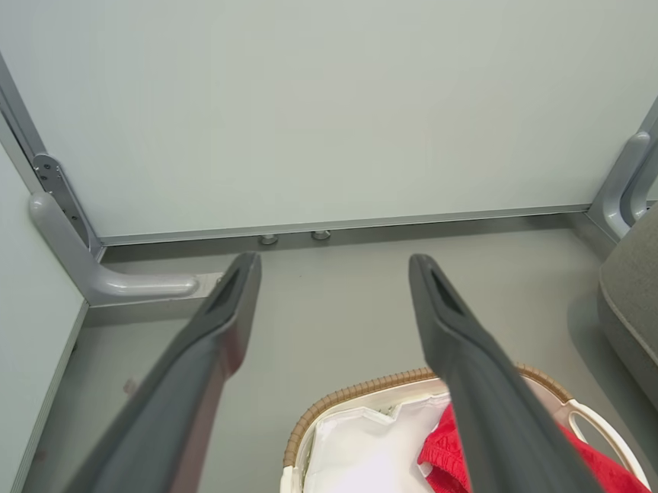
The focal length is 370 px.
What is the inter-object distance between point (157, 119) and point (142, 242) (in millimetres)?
231

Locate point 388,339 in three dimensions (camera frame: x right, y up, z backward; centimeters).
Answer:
(9.5, -14.4, -58.3)

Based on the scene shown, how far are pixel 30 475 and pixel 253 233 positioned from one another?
441mm

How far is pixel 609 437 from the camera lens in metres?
0.326

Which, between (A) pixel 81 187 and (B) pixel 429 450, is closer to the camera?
(B) pixel 429 450

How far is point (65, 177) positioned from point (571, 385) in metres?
0.794

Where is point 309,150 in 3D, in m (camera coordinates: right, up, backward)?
(-0.028, 0.147, -0.560)

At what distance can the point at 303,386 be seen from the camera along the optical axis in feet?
1.713

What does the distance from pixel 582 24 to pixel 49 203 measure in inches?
28.44

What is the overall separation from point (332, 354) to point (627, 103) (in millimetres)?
626

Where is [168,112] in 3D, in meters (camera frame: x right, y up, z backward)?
(-0.213, 0.181, -0.489)

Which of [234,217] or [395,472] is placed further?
[234,217]

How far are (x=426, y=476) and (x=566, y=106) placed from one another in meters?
0.570

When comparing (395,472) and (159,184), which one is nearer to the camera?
(395,472)

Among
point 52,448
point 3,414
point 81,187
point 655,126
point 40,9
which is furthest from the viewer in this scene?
point 655,126

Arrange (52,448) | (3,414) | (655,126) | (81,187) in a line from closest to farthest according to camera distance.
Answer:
(3,414) → (52,448) → (81,187) → (655,126)

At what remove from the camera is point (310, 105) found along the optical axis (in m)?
0.514

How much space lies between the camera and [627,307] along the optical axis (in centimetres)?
47.7

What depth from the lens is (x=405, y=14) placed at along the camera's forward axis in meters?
0.455

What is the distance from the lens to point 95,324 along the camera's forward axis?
1.904ft

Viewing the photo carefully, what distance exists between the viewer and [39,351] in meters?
0.407

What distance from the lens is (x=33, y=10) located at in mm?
385

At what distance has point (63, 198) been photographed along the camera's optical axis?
538mm
